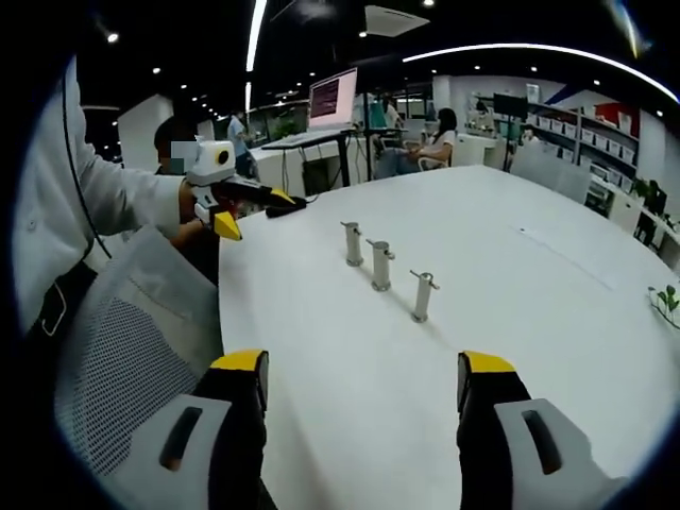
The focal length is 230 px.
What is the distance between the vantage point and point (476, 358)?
8.8 cm

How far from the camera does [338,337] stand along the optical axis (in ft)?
0.78

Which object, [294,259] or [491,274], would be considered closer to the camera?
[491,274]

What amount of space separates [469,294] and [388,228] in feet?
0.70

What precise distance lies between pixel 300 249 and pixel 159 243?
248 mm

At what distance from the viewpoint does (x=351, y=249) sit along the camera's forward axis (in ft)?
1.09

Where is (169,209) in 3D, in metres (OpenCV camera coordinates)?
(-0.294, -0.075, 0.264)

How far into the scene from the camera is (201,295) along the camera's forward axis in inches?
11.94

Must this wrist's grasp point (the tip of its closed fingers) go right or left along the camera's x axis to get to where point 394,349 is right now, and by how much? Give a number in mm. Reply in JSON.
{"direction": "right", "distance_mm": 39}

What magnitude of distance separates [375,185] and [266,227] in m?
0.36

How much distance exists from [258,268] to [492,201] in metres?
0.61

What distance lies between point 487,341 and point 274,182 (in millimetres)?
2078

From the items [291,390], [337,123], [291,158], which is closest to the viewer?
[291,390]

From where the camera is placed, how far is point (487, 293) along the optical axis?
266 millimetres

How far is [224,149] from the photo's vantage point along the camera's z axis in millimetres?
267

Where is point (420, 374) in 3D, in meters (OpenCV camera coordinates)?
(0.065, 0.114, 0.189)

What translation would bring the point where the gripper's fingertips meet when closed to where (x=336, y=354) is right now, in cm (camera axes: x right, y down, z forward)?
(-2.2, 4.0, 9.2)

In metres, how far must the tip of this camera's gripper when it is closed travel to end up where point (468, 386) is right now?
0.07

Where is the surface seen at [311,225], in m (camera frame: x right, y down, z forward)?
(-0.088, -0.066, 0.470)

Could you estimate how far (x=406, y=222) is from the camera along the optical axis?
45.1 centimetres

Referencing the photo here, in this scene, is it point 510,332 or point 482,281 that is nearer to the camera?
point 510,332

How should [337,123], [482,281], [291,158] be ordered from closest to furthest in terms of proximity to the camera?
1. [482,281]
2. [337,123]
3. [291,158]

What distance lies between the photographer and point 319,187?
2.64 meters

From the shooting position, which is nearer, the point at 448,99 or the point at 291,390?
the point at 291,390

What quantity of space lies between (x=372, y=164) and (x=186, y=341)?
6.816ft

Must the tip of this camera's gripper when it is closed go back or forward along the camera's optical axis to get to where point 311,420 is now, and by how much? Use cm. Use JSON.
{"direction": "forward", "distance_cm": 3.2}

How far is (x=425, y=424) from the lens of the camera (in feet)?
0.48
